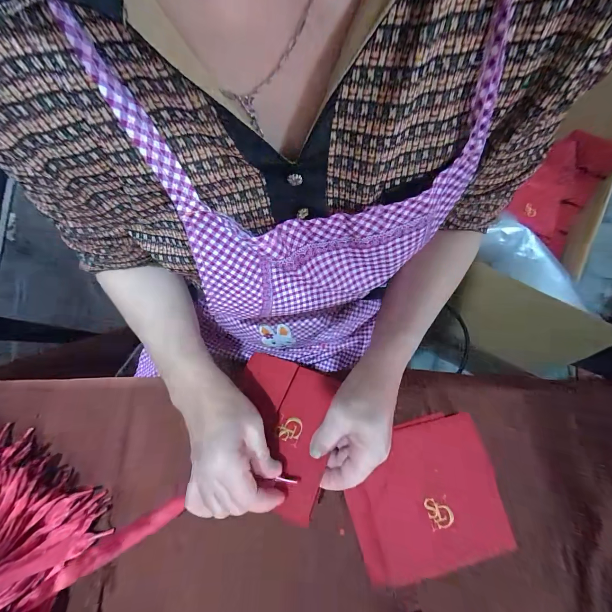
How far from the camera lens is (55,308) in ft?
2.75

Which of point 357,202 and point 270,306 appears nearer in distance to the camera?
point 357,202

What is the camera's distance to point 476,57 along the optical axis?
14.8 centimetres

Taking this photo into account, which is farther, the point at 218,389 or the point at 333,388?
the point at 333,388

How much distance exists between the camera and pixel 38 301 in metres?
0.79

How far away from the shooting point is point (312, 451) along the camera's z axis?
28.5 centimetres

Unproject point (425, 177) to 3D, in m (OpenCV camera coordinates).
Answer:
(0.078, -0.084, 0.189)

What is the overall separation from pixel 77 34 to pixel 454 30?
16.9cm

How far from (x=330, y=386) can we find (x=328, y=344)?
0.287 feet

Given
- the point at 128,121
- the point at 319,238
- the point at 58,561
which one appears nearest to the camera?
the point at 128,121

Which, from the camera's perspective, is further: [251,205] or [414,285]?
[414,285]

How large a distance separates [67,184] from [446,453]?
1.387ft

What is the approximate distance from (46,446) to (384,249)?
0.44 metres

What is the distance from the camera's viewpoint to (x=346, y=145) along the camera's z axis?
17.3cm

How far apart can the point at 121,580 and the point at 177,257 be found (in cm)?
35.4

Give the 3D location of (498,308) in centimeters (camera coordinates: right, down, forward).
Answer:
(51.4, 0.6, 77.7)

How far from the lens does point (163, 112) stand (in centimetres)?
15.6

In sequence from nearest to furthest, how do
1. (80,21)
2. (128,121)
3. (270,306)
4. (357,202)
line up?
(80,21), (128,121), (357,202), (270,306)

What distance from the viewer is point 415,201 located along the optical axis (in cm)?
19.2

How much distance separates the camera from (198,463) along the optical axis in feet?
0.81

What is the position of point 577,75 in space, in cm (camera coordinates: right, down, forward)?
(14.3, -12.1, 15.3)

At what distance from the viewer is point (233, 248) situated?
0.23 metres

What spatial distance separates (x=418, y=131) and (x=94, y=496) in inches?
18.14
